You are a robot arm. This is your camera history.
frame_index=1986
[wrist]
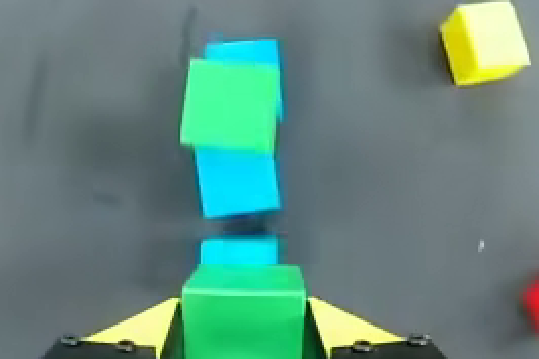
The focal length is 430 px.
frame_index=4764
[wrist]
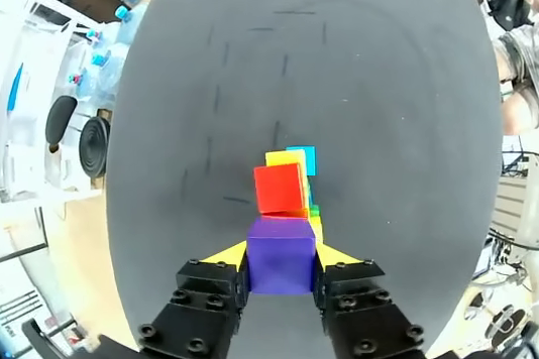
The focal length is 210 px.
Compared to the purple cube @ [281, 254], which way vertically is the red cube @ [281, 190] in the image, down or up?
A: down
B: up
B: up
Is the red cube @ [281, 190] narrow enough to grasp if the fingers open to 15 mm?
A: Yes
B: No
B: No
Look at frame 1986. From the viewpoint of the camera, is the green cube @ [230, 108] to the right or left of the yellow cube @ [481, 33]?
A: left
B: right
A: left
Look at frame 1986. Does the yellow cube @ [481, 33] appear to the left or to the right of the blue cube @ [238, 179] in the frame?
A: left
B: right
B: right
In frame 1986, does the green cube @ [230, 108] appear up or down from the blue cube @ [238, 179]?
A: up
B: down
A: up
